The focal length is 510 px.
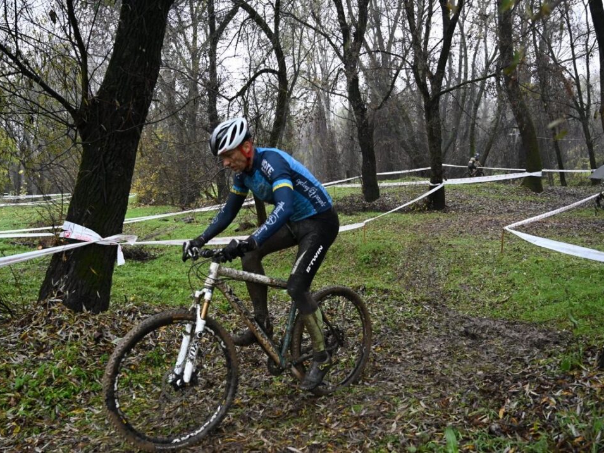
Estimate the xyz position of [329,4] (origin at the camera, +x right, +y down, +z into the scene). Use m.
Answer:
(0.73, -5.82, 13.46)

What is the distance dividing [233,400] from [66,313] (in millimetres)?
2329

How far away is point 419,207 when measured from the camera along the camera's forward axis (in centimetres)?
1522

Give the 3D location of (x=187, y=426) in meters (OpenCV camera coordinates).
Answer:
(-0.85, 1.49, 3.82)

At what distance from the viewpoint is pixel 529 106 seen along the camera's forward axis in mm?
25949

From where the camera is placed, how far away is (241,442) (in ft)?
12.3

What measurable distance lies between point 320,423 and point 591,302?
13.5ft

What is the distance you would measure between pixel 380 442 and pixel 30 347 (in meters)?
3.32

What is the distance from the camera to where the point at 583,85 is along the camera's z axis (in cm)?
3505

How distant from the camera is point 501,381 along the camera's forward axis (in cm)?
427

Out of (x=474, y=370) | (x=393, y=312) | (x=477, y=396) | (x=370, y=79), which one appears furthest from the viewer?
(x=370, y=79)

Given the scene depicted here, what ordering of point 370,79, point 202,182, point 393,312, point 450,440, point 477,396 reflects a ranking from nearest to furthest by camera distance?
point 450,440, point 477,396, point 393,312, point 202,182, point 370,79

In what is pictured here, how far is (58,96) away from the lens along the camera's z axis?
5131 mm

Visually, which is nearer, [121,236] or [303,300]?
[303,300]

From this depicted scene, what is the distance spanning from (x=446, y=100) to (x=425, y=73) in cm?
2784

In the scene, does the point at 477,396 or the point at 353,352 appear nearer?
the point at 477,396

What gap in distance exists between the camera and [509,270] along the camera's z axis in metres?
8.30

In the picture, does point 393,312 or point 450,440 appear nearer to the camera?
point 450,440

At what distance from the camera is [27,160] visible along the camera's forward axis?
238 inches

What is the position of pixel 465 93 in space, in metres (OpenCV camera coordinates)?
(9.51, -7.73, 29.93)

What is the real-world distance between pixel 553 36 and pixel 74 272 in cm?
1945

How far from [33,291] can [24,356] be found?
3206 millimetres

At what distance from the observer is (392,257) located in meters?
9.93
